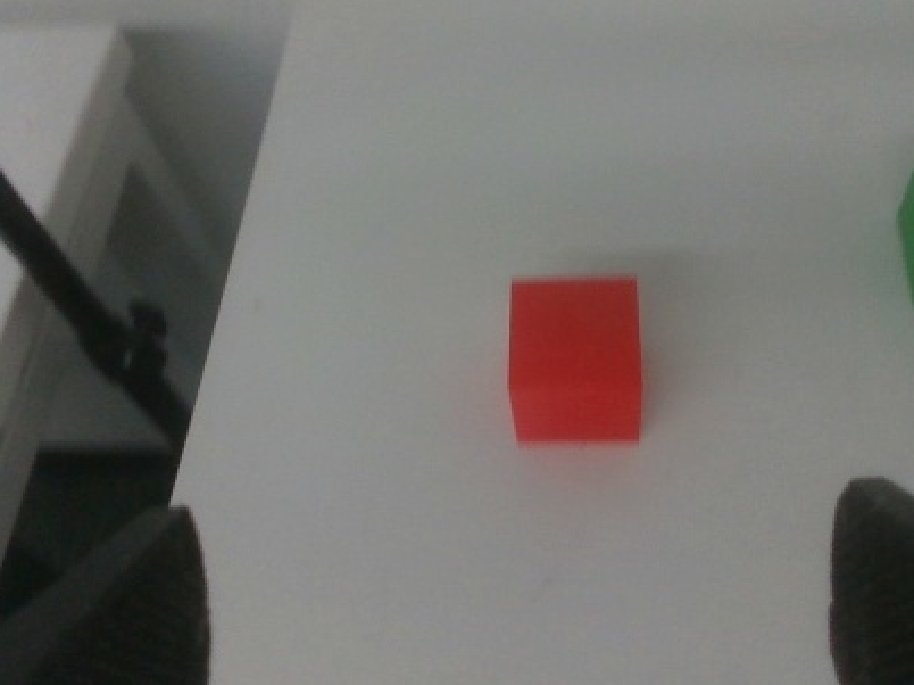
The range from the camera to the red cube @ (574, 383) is thirty-eight centimetres.
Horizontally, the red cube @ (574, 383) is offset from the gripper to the right.
